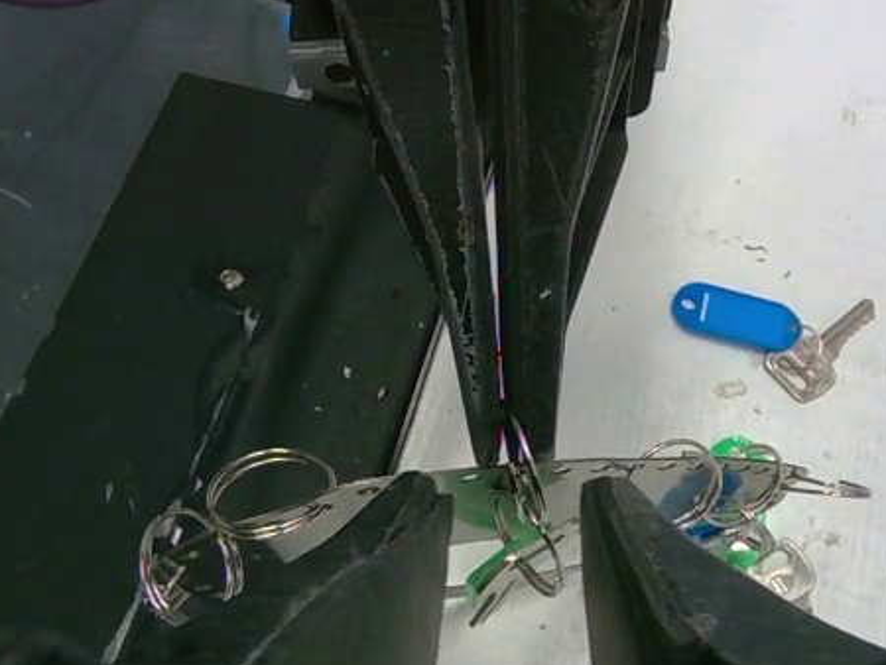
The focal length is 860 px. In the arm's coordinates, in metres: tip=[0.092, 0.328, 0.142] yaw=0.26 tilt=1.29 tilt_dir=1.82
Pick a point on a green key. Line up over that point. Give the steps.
Green key: at (487, 573)
Going straight down, the gripper lands at: (510, 514)
Gap right in the picture ~ -0.004 m
Gap up in the picture ~ 0.016 m (measured in the arm's xy plane; from this camera angle, the point appears below the landing spot)
Picture right, in the arm's axes = (cos(yaw), sin(yaw)) = (cos(0.26), sin(0.26)) = (0.966, 0.257)
Picture up, in the arm's axes = (-sin(yaw), cos(yaw)) = (-0.257, 0.966)
Move = gap right * picture right + gap up * picture up = -0.004 * (0.966, 0.257) + 0.016 * (-0.257, 0.966) = (-0.008, 0.014) m
New position = tip + move = (0.092, 0.328) + (-0.008, 0.014) = (0.084, 0.342) m
Distance to move = sqrt((-0.008)**2 + 0.014**2) = 0.016 m
Lined up before moving (within 0.02 m)? 0.016 < 0.02, so yes
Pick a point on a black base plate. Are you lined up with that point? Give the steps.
Black base plate: at (195, 313)
Going straight down, the gripper lands at: (510, 514)
Gap right in the picture ~ -0.113 m
Gap up in the picture ~ 0.110 m
Picture right, in the arm's axes = (cos(yaw), sin(yaw)) = (cos(0.26), sin(0.26)) = (0.966, 0.257)
Picture up, in the arm's axes = (-sin(yaw), cos(yaw)) = (-0.257, 0.966)
Move = gap right * picture right + gap up * picture up = -0.113 * (0.966, 0.257) + 0.110 * (-0.257, 0.966) = (-0.137, 0.077) m
New position = tip + move = (0.092, 0.328) + (-0.137, 0.077) = (-0.045, 0.405) m
Distance to move = sqrt((-0.137)**2 + 0.077**2) = 0.157 m
Lined up (within 0.02 m)? 0.157 >= 0.02, so no
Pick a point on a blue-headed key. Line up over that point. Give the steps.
Blue-headed key: at (741, 313)
Going straight down, the gripper lands at: (510, 514)
Gap right in the picture ~ 0.089 m
Gap up in the picture ~ 0.114 m
Picture right, in the arm's axes = (cos(yaw), sin(yaw)) = (cos(0.26), sin(0.26)) = (0.966, 0.257)
Picture up, in the arm's axes = (-sin(yaw), cos(yaw)) = (-0.257, 0.966)
Move = gap right * picture right + gap up * picture up = 0.089 * (0.966, 0.257) + 0.114 * (-0.257, 0.966) = (0.057, 0.133) m
New position = tip + move = (0.092, 0.328) + (0.057, 0.133) = (0.149, 0.461) m
Distance to move = sqrt(0.057**2 + 0.133**2) = 0.145 m
Lined up before moving (within 0.02 m)? 0.145 >= 0.02, so no
